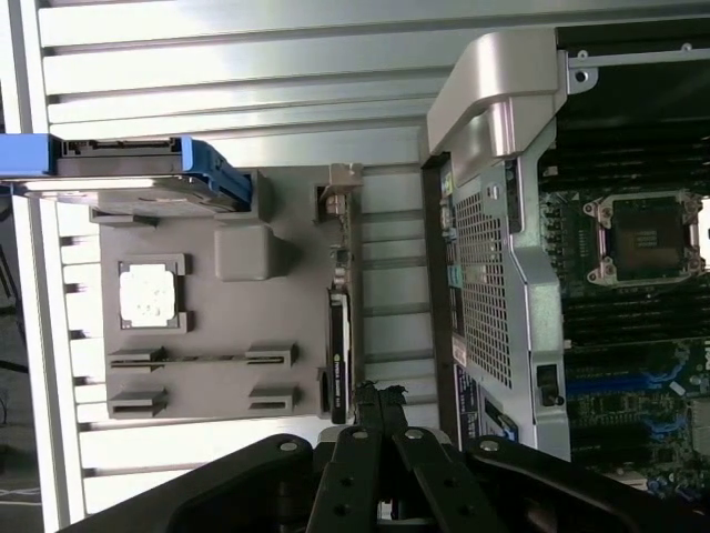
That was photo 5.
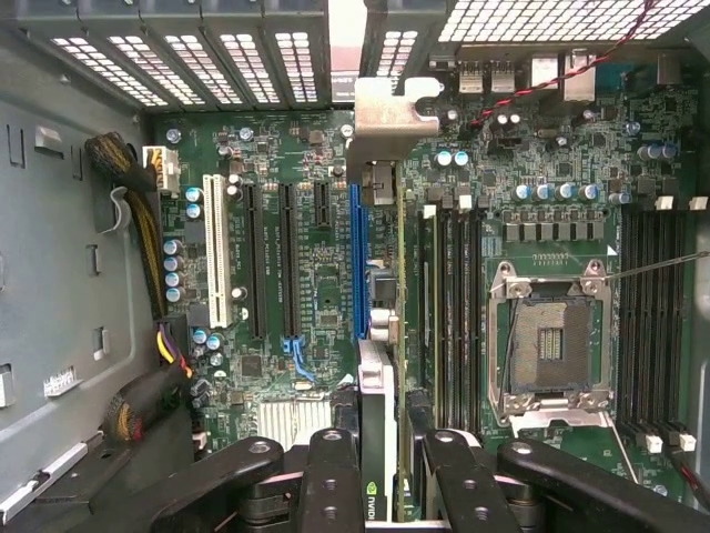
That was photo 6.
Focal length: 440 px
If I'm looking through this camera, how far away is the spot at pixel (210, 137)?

About 25.1 centimetres

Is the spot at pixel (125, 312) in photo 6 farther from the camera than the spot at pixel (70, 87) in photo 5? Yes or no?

No

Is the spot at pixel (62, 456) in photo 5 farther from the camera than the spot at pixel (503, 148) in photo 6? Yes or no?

Yes

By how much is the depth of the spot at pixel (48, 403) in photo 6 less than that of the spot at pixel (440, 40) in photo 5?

20.0 centimetres

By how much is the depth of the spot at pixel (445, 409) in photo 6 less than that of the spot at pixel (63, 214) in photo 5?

10.2 centimetres

